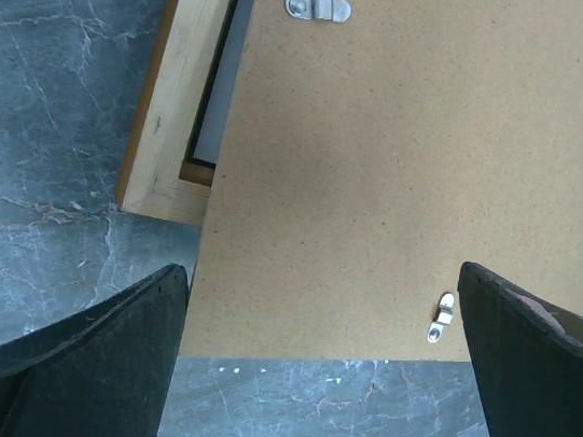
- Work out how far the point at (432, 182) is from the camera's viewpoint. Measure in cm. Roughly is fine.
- 19 centimeters
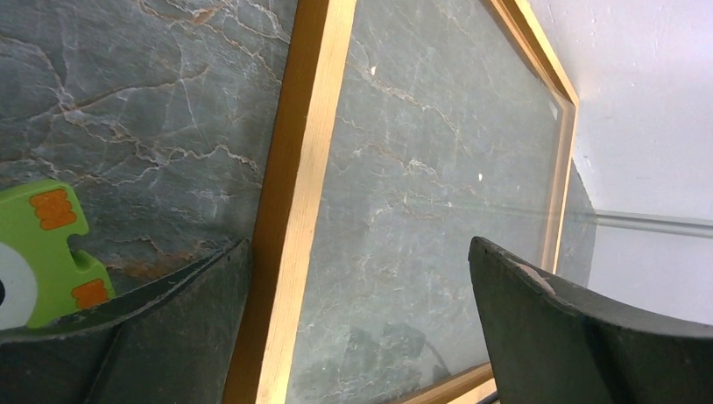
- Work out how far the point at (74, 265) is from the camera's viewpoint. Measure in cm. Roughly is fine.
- 10 centimeters
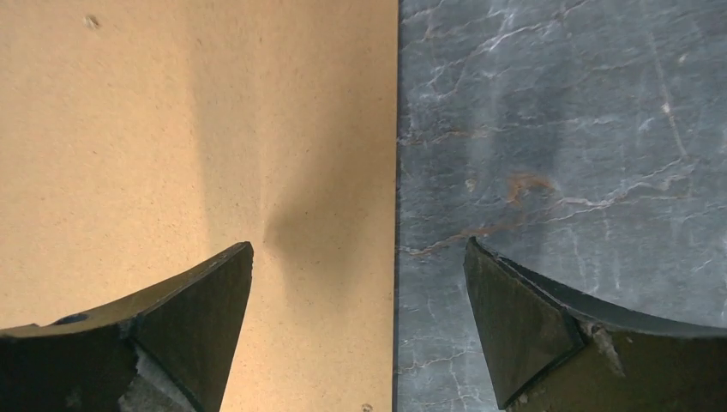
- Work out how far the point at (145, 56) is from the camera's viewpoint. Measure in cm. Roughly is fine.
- 15 centimeters
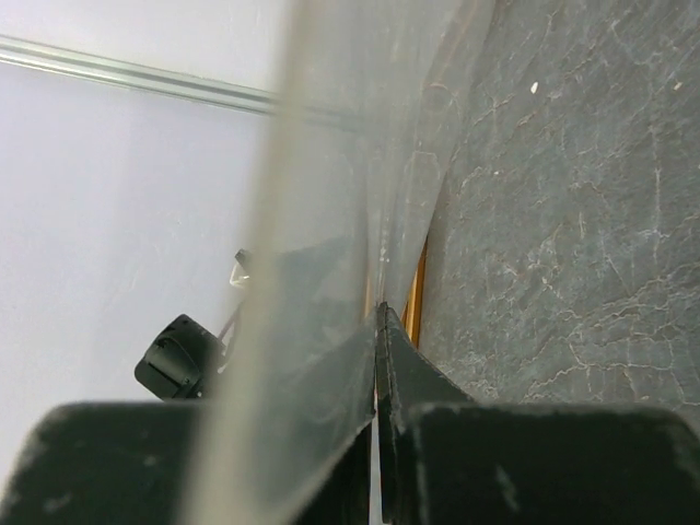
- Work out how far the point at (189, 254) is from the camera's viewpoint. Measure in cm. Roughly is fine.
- 76 centimeters
